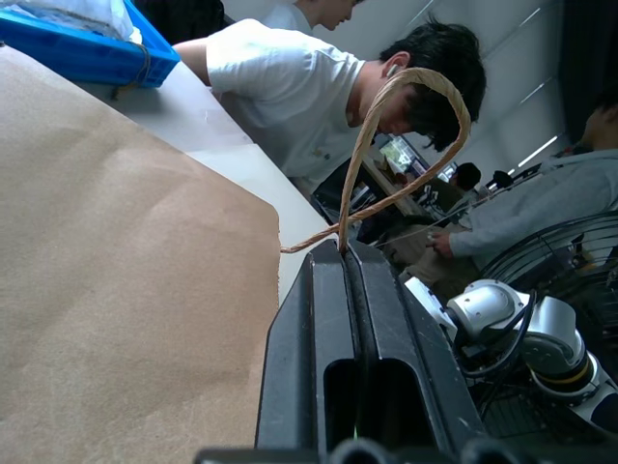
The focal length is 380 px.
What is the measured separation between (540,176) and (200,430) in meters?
1.254

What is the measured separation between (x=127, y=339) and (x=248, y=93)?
0.700 meters

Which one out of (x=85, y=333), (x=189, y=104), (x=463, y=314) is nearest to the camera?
(x=85, y=333)

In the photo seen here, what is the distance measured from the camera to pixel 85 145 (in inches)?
7.23

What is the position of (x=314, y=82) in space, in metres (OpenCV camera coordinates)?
(0.012, -0.308, 0.773)

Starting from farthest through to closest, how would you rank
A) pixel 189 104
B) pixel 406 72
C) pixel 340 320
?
1. pixel 189 104
2. pixel 406 72
3. pixel 340 320

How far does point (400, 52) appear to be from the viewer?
72.0 centimetres

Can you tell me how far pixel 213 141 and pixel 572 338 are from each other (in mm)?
502

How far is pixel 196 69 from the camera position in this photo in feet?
2.343

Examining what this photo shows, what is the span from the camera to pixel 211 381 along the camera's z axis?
0.526 feet

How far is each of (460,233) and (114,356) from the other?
1.206 m

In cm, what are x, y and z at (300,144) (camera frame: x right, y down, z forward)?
(-1.8, -20.3, 86.9)

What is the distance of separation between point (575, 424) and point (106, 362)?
48.7cm

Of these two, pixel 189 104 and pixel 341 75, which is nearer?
pixel 189 104

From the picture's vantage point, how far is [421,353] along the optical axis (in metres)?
0.061

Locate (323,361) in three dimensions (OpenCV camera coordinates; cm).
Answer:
(0.2, 1.9, 5.7)

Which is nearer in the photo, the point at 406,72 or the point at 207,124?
the point at 406,72

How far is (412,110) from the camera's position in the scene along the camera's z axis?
0.727 m

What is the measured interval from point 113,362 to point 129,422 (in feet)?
0.074

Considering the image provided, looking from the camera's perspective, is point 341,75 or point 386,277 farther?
point 341,75

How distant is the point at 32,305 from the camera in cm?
13.2

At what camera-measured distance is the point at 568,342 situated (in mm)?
376

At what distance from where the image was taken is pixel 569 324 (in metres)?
0.385
